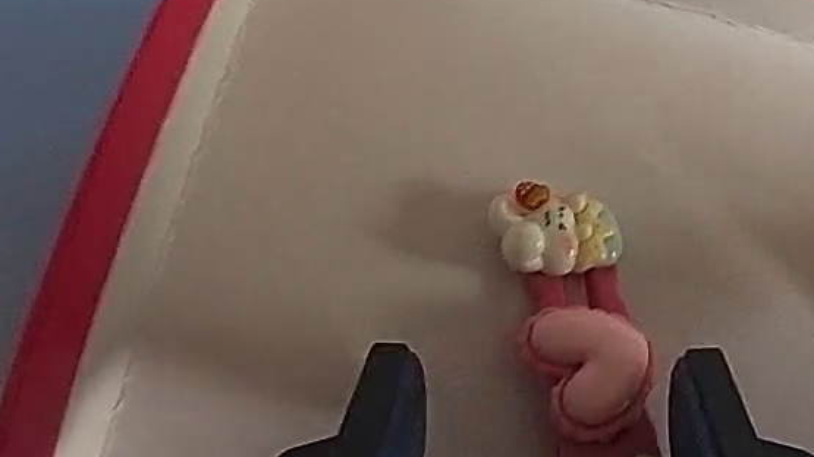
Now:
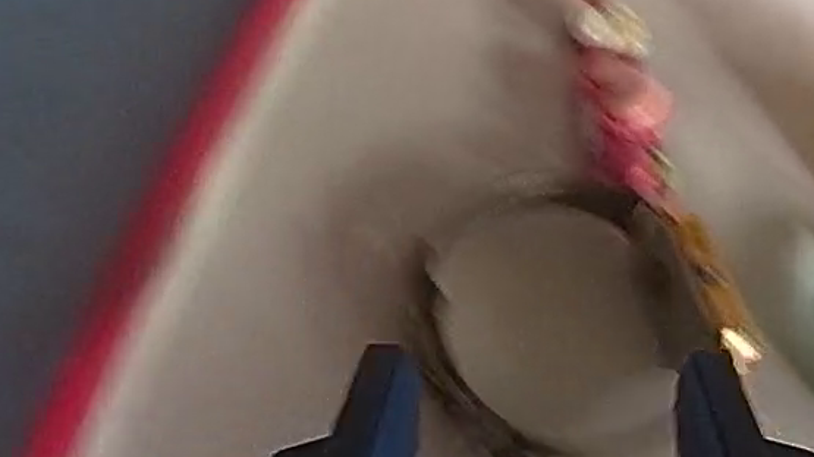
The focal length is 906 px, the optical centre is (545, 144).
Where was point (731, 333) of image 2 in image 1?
out of view
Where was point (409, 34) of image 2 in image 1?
[268, 311]
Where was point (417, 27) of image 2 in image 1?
[276, 297]
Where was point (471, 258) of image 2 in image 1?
out of view
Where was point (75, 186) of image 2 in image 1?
out of view
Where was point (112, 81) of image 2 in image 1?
out of view
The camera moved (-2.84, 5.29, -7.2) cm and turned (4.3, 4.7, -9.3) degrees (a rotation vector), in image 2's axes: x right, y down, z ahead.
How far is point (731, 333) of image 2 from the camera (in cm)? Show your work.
Match in image 1: out of view, so can't triangulate
Depth ≈ 16.7 cm
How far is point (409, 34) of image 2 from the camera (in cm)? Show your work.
Match in image 1: (268, 311)
Lens distortion: too large to triangulate
Depth ≈ 20.2 cm
